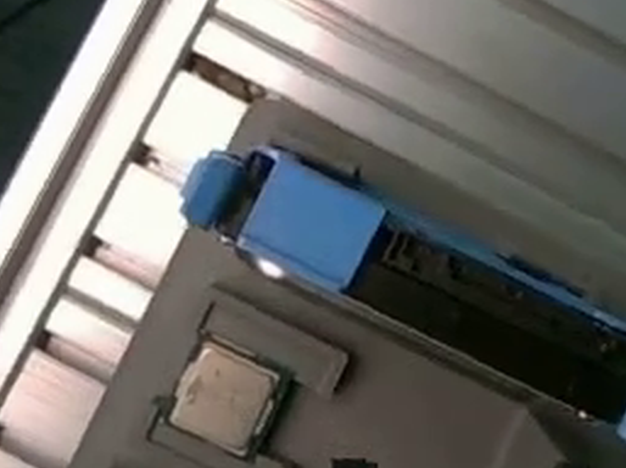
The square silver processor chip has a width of 0.035 meters.
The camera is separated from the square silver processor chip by 0.347 meters.
